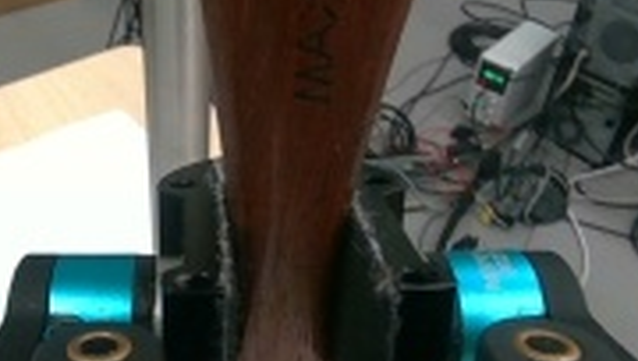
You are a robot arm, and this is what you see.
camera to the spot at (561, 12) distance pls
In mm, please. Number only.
2155
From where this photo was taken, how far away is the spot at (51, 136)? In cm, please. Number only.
54.8
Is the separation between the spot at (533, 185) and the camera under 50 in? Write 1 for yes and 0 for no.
0
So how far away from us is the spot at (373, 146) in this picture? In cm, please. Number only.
158.8
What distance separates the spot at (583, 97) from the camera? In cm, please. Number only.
160.5
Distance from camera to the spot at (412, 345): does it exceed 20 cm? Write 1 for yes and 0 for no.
0
